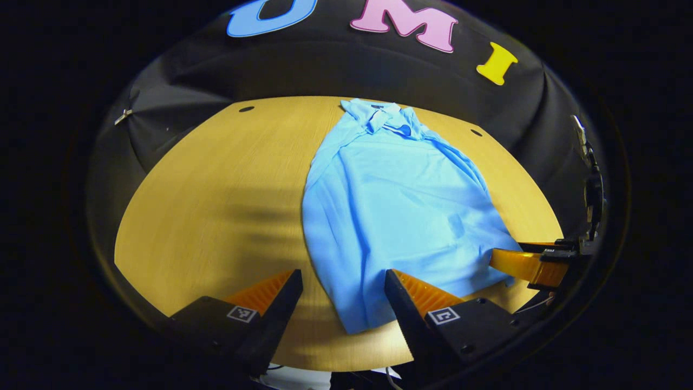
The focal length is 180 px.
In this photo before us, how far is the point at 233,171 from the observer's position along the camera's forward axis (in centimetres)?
21.4

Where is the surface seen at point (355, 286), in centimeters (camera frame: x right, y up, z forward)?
(0.8, -8.8, 13.0)

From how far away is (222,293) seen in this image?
10.4 centimetres

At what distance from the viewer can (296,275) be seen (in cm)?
11.9

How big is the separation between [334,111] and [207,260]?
0.44 m

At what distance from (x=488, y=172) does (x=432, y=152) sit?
166mm

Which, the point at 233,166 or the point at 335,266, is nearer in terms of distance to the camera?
the point at 335,266

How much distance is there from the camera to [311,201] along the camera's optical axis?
7.46 inches

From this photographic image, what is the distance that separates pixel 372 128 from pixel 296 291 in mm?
324

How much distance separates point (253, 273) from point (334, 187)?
0.468ft

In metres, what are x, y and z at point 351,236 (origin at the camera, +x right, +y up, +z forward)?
(0.006, -0.044, 0.165)

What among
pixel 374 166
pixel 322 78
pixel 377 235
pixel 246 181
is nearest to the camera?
pixel 377 235

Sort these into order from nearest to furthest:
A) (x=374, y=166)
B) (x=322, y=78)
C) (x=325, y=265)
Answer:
(x=325, y=265)
(x=374, y=166)
(x=322, y=78)

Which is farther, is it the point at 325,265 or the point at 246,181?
the point at 246,181

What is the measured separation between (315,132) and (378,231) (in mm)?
242

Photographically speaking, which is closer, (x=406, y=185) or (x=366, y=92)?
(x=406, y=185)

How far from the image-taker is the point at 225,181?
200mm

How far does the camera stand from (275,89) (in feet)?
1.46

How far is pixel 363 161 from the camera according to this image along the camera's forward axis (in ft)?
0.82

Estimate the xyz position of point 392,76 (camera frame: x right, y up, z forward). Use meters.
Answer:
(0.158, 0.462, 0.425)

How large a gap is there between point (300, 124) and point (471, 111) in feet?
2.33

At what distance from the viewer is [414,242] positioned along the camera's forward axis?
0.544 feet

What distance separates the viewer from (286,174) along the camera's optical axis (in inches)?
8.65
